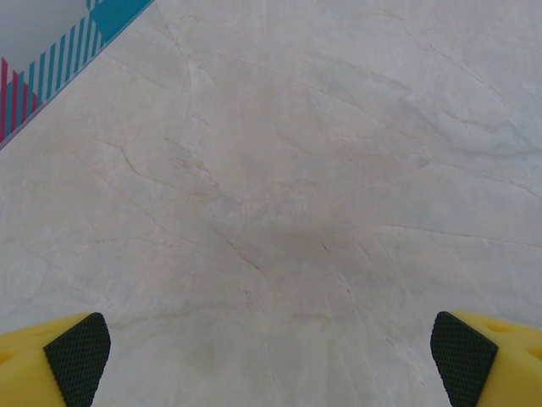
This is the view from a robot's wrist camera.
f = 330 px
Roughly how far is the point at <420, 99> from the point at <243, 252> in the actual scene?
~16.6 cm

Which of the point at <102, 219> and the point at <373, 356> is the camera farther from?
That's the point at <102, 219>.

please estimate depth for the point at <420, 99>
I'd estimate 23.6 cm.

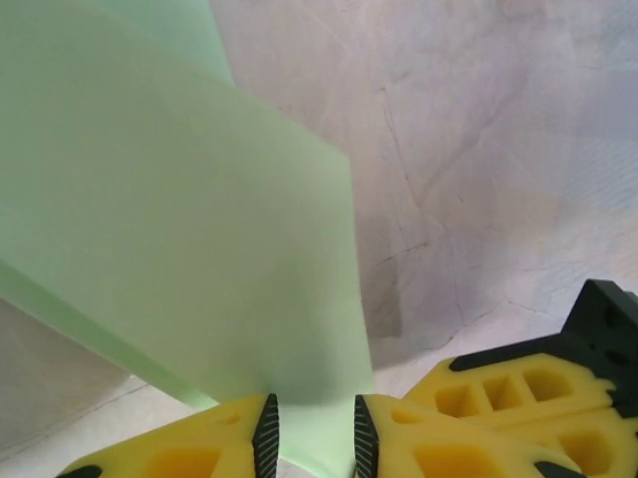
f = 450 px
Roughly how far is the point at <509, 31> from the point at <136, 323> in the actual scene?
~15.3 cm

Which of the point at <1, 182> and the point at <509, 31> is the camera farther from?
That's the point at <509, 31>.

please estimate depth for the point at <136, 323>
I'd estimate 9.2 cm.

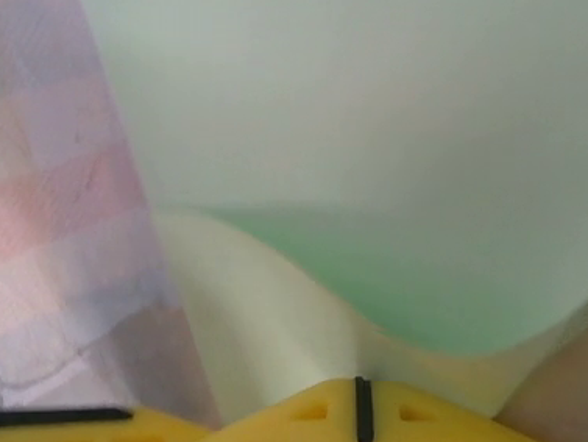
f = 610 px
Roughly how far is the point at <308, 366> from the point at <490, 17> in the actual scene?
~6.8 cm

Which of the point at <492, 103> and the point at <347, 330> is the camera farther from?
That's the point at <347, 330>.

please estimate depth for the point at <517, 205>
I'd estimate 6.4 cm.

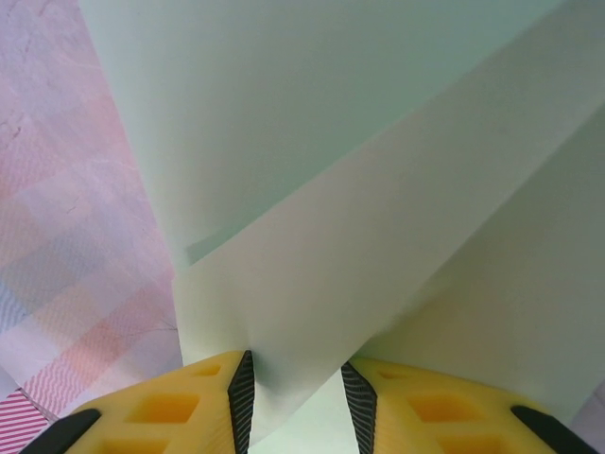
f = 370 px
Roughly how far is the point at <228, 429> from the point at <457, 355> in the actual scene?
~4.6 cm

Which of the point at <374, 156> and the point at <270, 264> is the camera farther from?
That's the point at <270, 264>.

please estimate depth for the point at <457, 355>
I'd estimate 7.2 cm.

